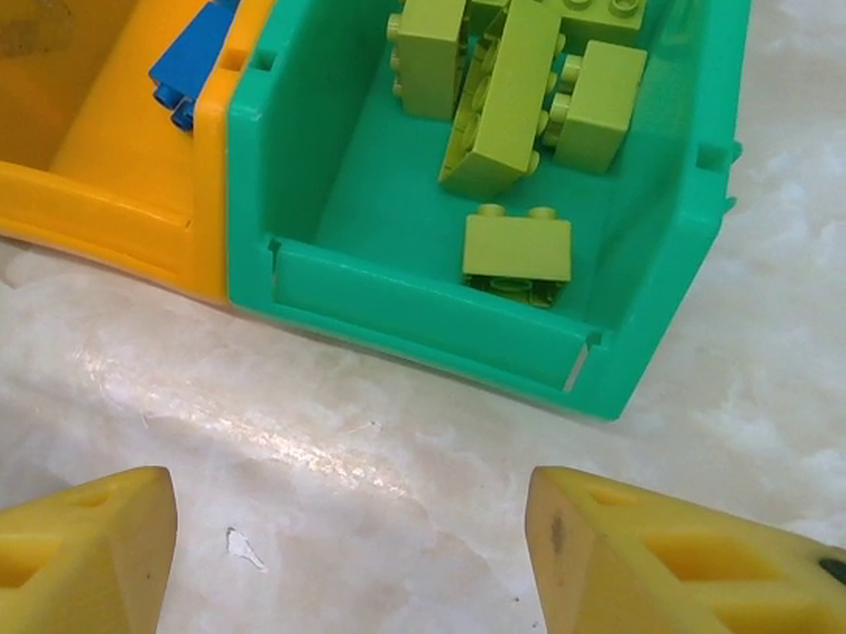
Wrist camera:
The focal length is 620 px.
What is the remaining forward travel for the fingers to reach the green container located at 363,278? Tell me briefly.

The approach depth from the fingertips to the green container located at 363,278 is about 8.8cm.

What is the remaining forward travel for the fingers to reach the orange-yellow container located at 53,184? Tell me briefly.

The approach depth from the fingertips to the orange-yellow container located at 53,184 is about 12.7cm.

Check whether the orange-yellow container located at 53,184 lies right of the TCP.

No

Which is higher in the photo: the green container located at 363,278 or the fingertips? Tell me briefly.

In the photo, the green container located at 363,278 appears higher than the fingertips.

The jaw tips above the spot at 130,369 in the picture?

No.

